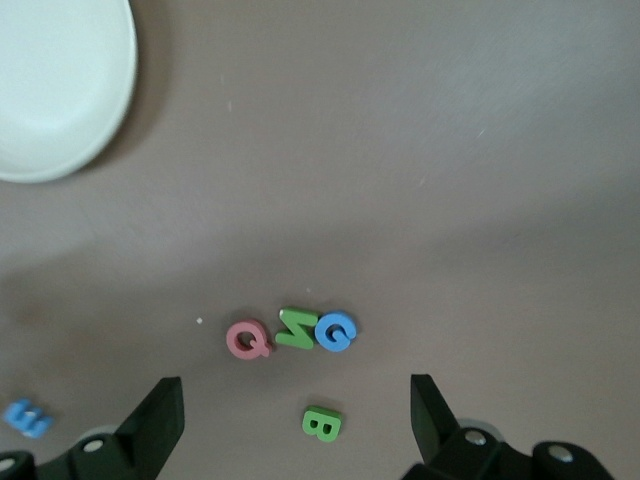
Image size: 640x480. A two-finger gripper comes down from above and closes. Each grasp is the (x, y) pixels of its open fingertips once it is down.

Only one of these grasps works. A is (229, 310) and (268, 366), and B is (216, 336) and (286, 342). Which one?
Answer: A

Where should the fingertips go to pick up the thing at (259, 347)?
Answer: [[221, 318], [280, 360]]

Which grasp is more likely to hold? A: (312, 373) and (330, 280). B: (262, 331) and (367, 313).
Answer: A

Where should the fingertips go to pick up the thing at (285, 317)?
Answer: [[307, 282], [324, 371]]

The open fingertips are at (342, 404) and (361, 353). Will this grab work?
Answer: No

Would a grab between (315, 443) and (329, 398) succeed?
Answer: Yes

